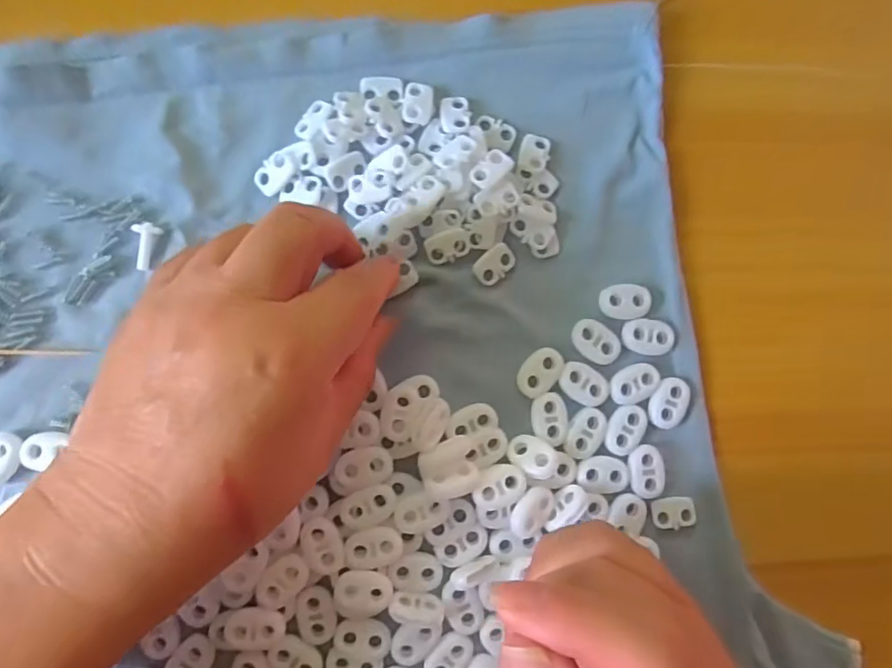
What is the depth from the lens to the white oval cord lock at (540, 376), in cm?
23.2
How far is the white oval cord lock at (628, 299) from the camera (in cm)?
23.8
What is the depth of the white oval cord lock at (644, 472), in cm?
23.3
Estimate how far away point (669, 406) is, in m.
0.23
